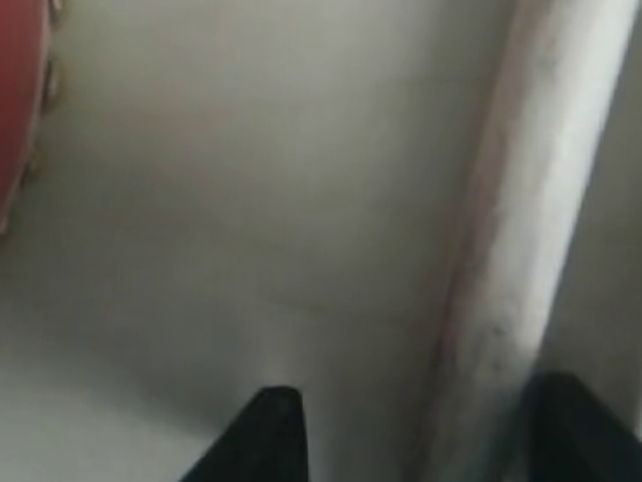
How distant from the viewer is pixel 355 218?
0.123 metres

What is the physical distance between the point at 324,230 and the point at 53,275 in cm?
4.4

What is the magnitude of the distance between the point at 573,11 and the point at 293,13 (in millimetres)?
39

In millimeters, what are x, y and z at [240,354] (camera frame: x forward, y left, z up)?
(132, 12, -17)

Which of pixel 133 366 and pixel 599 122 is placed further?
pixel 133 366

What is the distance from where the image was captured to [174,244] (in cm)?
13.1

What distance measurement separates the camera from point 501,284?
10.9 cm

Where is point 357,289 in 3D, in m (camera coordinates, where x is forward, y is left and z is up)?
(0.125, -0.005, -0.007)

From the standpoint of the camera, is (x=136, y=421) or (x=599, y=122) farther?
(x=136, y=421)

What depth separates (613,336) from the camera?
11.7 centimetres

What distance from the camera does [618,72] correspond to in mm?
109

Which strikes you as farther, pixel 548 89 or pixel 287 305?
pixel 287 305

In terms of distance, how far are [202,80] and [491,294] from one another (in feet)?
0.168

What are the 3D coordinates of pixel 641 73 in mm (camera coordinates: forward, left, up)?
(109, -42, 22)

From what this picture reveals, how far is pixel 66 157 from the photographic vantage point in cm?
13.3

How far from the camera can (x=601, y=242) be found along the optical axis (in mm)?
115

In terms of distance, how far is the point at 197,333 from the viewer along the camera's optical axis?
0.437 feet

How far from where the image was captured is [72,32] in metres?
0.129

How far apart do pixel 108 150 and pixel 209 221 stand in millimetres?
19

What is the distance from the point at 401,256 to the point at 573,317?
26 millimetres
